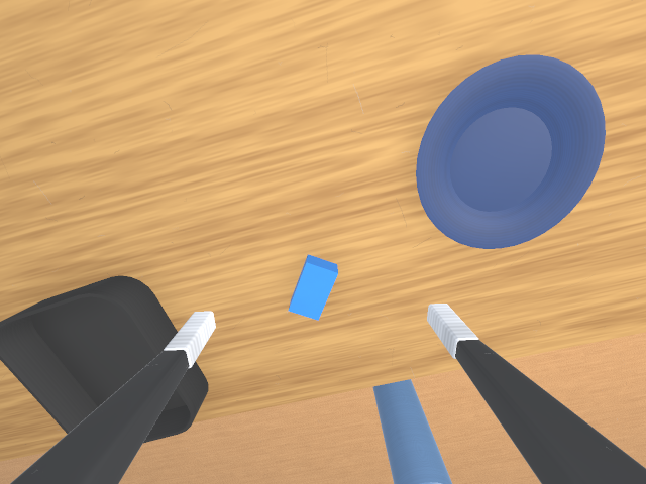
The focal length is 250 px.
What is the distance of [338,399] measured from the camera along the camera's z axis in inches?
51.00

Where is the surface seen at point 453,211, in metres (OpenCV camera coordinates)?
(0.132, -0.031, 0.256)

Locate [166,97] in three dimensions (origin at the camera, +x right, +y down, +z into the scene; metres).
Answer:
(-0.145, -0.134, 0.235)

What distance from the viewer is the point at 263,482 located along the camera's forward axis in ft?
4.91

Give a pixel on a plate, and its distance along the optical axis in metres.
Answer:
(511,151), 0.245 metres

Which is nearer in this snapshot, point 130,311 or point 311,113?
point 311,113

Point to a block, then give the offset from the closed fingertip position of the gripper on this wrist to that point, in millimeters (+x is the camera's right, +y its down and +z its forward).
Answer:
(313, 287), offset (-10, 17, 159)

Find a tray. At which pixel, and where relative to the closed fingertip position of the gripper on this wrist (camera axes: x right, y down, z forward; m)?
(96, 352), offset (-0.286, 0.108, 0.211)

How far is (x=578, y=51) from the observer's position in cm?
22.3

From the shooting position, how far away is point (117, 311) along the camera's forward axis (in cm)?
30.2

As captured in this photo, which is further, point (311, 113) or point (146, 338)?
point (146, 338)

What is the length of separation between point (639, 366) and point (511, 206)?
5.800 ft

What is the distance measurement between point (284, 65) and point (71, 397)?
1.539ft

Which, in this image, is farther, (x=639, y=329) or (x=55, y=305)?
(x=639, y=329)

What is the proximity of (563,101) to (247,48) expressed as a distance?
0.931ft

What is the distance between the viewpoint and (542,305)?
0.989ft

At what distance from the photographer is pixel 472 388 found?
127.0cm

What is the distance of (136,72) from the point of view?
22.9 cm

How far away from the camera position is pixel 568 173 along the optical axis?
0.802ft

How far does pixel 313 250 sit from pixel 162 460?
6.288 ft
